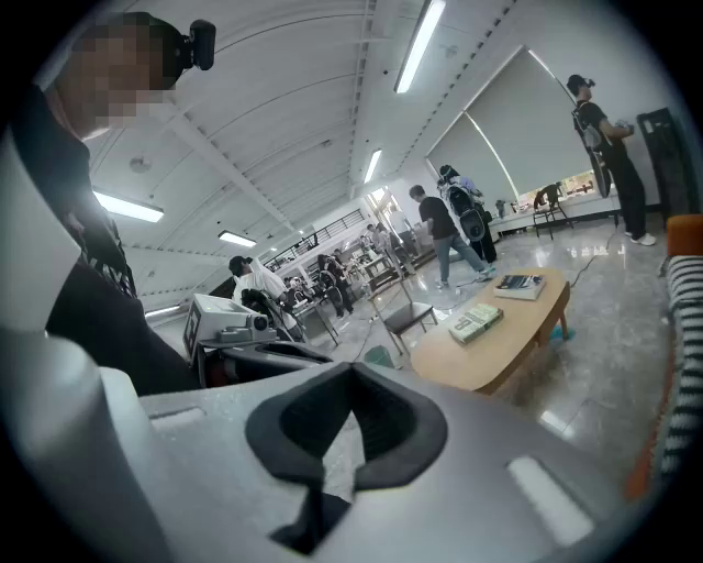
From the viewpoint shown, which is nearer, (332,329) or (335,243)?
(332,329)

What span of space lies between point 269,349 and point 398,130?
4.094 meters

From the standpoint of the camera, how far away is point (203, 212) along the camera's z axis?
77.67 inches

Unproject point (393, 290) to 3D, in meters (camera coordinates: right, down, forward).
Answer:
(0.954, 0.239, 3.787)

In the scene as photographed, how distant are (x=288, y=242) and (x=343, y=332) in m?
3.064

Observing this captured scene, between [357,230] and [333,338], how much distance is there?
318.2 centimetres

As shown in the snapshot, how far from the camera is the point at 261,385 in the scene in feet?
0.213

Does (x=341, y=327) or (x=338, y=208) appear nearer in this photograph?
(x=341, y=327)

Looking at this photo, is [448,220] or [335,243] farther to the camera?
[335,243]

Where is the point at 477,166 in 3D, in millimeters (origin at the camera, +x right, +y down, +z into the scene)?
(2606, -2389, 2573)

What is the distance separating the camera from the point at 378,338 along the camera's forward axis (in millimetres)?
2158

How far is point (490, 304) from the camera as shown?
30.85 inches

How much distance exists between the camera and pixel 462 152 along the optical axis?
2651 mm

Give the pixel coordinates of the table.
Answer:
(506, 337)

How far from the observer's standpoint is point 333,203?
448.0 cm

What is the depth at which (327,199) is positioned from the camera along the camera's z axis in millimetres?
4236

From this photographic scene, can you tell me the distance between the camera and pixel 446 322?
900mm

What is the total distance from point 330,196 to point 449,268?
340.8 cm
